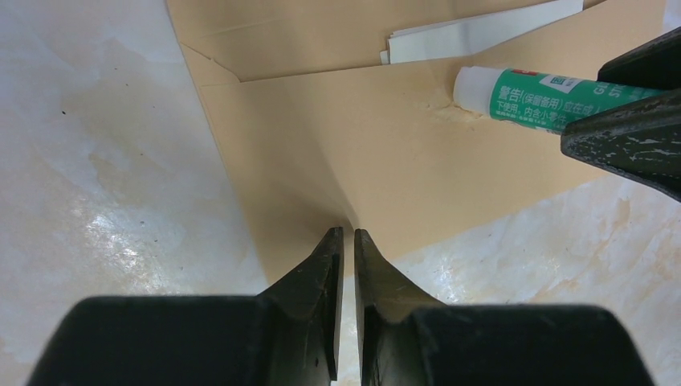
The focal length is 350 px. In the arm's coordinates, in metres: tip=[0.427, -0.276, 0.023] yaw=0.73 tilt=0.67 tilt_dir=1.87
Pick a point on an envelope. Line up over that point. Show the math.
Envelope: at (356, 152)
Where the gripper would land: (342, 233)
Offset right in the image: about 0.006 m
Offset up in the image: about 0.036 m
Image right, in the arm's axes = (cos(yaw), sin(yaw)) = (cos(0.73), sin(0.73)) = (0.745, 0.667)
Image up, in the arm's axes = (-sin(yaw), cos(yaw)) = (-0.667, 0.745)
Move = offset right * image right + offset up * image up = 0.006 * (0.745, 0.667) + 0.036 * (-0.667, 0.745) = (-0.020, 0.031) m
Target = tip + move = (0.427, -0.276) + (-0.020, 0.031) = (0.407, -0.245) m
Distance to move = sqrt((-0.020)^2 + 0.031^2) = 0.037 m
Already lined up (within 0.02 m)? 0.037 >= 0.02, so no
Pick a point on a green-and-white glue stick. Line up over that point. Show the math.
Green-and-white glue stick: at (542, 100)
Where the gripper would land: (342, 233)
Offset right in the image: about 0.056 m
Offset up in the image: about 0.057 m
Image right, in the arm's axes = (cos(yaw), sin(yaw)) = (cos(0.73), sin(0.73)) = (0.745, 0.667)
Image up, in the arm's axes = (-sin(yaw), cos(yaw)) = (-0.667, 0.745)
Move = offset right * image right + offset up * image up = 0.056 * (0.745, 0.667) + 0.057 * (-0.667, 0.745) = (0.004, 0.080) m
Target = tip + move = (0.427, -0.276) + (0.004, 0.080) = (0.431, -0.196) m
Distance to move = sqrt(0.004^2 + 0.080^2) = 0.080 m
Already lined up (within 0.02 m)? 0.080 >= 0.02, so no
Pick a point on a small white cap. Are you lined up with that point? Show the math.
Small white cap: at (476, 78)
Where the gripper would land: (342, 233)
Offset right in the image: about 0.049 m
Offset up in the image: about 0.066 m
Image right, in the arm's axes = (cos(yaw), sin(yaw)) = (cos(0.73), sin(0.73)) = (0.745, 0.667)
Image up, in the arm's axes = (-sin(yaw), cos(yaw)) = (-0.667, 0.745)
Move = offset right * image right + offset up * image up = 0.049 * (0.745, 0.667) + 0.066 * (-0.667, 0.745) = (-0.008, 0.082) m
Target = tip + move = (0.427, -0.276) + (-0.008, 0.082) = (0.419, -0.194) m
Distance to move = sqrt((-0.008)^2 + 0.082^2) = 0.082 m
Lined up (within 0.02 m)? 0.082 >= 0.02, so no
